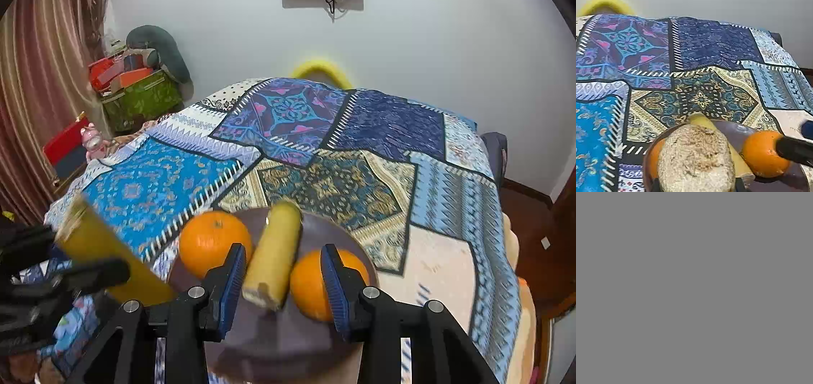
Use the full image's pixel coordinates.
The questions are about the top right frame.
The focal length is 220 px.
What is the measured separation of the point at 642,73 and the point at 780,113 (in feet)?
0.859

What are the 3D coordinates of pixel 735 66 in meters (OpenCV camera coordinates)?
(0.085, -0.064, 0.450)

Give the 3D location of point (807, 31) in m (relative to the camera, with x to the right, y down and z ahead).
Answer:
(0.961, -0.587, 1.634)

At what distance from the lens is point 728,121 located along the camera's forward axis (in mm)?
329

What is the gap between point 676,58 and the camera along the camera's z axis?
0.452 meters

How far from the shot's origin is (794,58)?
1794 millimetres

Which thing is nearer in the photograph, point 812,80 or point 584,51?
point 584,51

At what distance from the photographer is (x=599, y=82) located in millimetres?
333

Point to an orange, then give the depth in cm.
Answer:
[764, 154], 22.6 cm

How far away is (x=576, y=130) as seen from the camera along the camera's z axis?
256 millimetres

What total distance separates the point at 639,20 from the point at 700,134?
18.70 inches

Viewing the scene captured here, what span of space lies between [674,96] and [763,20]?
52.74 inches

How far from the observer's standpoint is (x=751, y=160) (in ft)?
0.755

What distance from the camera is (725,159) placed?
0.101 m

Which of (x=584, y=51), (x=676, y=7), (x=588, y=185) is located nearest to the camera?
(x=588, y=185)

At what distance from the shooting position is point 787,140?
0.154 metres

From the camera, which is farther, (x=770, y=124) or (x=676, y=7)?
(x=676, y=7)

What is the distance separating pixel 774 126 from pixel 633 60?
0.289 metres
